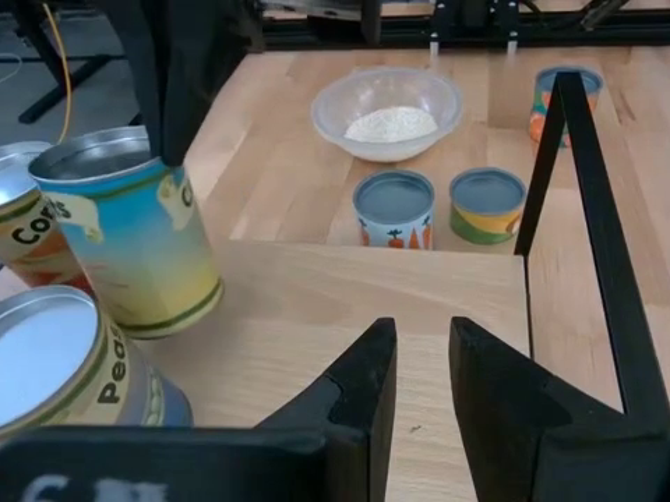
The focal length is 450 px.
the light-wood shelf at 345,301 camera depth: 12.0 inches
lens-to-blue-and-yellow can at 130,229 distance: 9.2 inches
less depth (the point at 108,207 vs the point at 441,155): the point at 108,207
less depth (the point at 627,311 vs the point at 98,70): the point at 627,311
viewer distance to the point at 84,106: 103.6 inches
